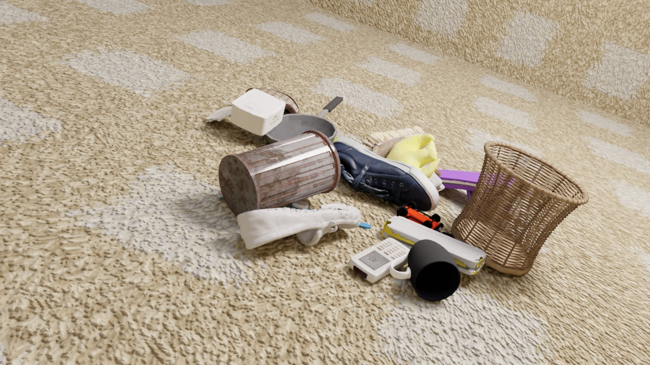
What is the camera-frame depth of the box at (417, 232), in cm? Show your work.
Edge pixels: (384, 223), (483, 265)
Real span across the view ≈ 20.9 cm
Span in the image = sqrt((483 - 384)^2 + (265 - 223)^2) = 108 px
Focal length ≈ 540 px
Depth = focal length * real span / span in the image = 540 * 20.9 / 108 = 104.5 cm
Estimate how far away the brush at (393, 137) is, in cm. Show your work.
Edge pixels: (372, 151), (417, 126)
Real span across the view ≈ 13.5 cm
Span in the image = sqrt((417 - 372)^2 + (151 - 126)^2) = 51 px
Depth = focal length * real span / span in the image = 540 * 13.5 / 51 = 142.9 cm
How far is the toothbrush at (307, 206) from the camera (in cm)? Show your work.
Edge pixels: (292, 203), (371, 225)
Real span across the view ≈ 16.5 cm
Span in the image = sqrt((371 - 292)^2 + (225 - 203)^2) = 82 px
Depth = focal length * real span / span in the image = 540 * 16.5 / 82 = 108.7 cm
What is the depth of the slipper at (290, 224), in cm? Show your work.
Edge pixels: (239, 229), (361, 220)
Real span across the view ≈ 21.8 cm
Span in the image = sqrt((361 - 239)^2 + (229 - 220)^2) = 122 px
Depth = focal length * real span / span in the image = 540 * 21.8 / 122 = 96.5 cm
